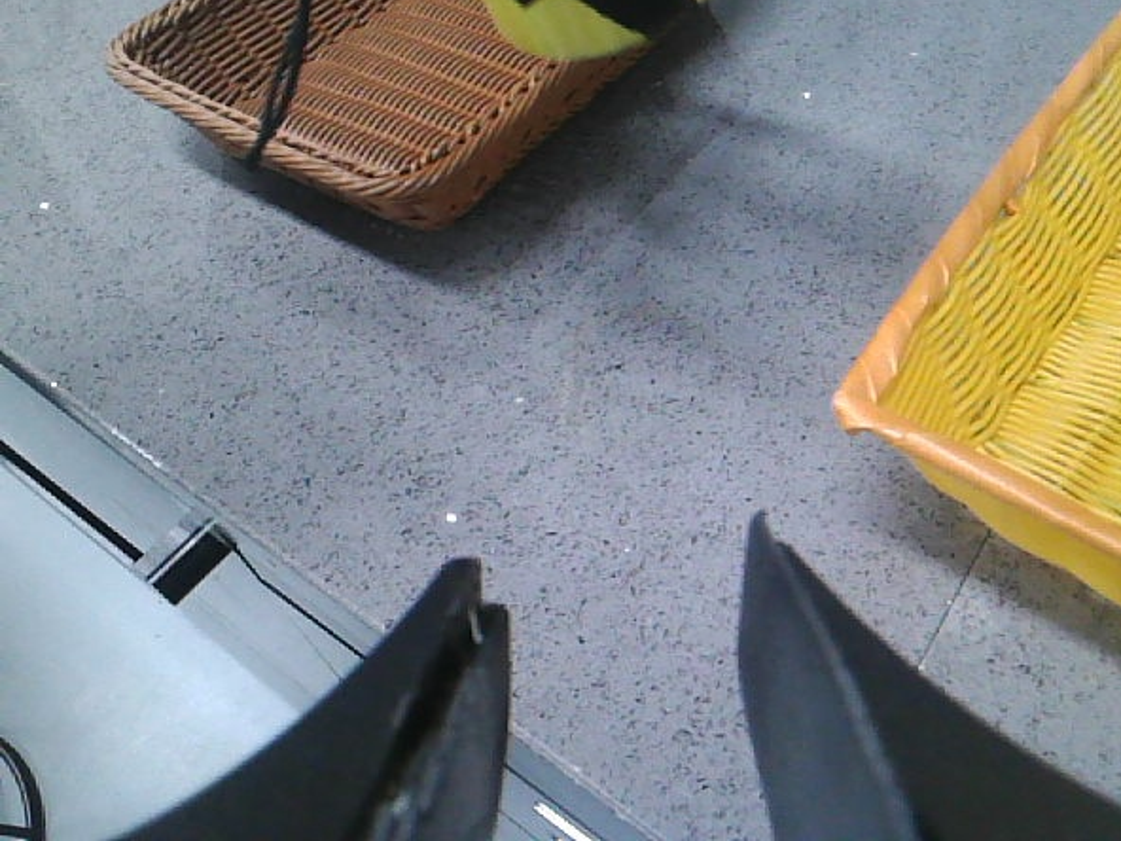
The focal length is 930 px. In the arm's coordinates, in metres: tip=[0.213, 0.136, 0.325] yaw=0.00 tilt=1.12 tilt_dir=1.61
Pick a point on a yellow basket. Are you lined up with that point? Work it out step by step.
Yellow basket: at (1061, 389)
Where the gripper would land, going straight down: below the picture
Error right in the picture ≈ 0.160 m
Error up in the picture ≈ 0.189 m
Picture right, in the arm's axes = (cos(yaw), sin(yaw)) = (cos(0.00), sin(0.00)) = (1.000, 0.000)
Picture up, in the arm's axes = (-sin(yaw), cos(yaw)) = (0.000, 1.000)
Move = error right × picture right + error up × picture up = 0.160 × (1.000, 0.000) + 0.189 × (0.000, 1.000) = (0.160, 0.189) m
Target = tip + move = (0.213, 0.136) + (0.160, 0.189) = (0.373, 0.325) m
Length of the move = √(0.160² + 0.189²) = 0.248 m
Lined up (within 0.02 m)? 0.248 ≥ 0.02, so no
